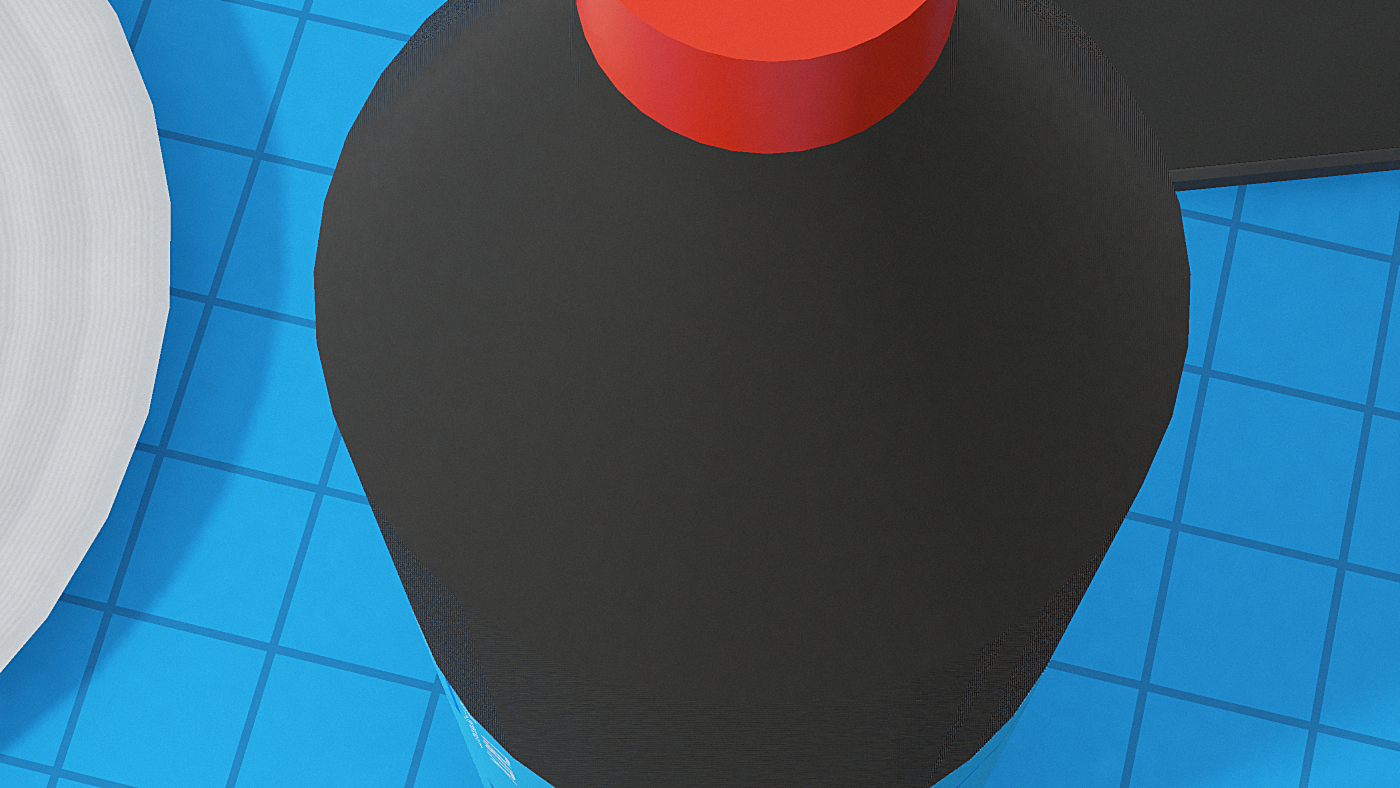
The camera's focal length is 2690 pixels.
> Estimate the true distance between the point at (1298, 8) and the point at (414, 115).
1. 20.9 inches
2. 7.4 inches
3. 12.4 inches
3
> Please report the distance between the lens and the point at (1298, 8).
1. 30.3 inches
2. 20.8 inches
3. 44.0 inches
2
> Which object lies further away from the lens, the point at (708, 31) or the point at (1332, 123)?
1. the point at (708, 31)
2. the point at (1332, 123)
2
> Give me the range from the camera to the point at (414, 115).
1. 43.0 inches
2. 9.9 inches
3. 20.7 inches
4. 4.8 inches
2
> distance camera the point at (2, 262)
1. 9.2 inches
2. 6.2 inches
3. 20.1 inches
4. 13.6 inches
3
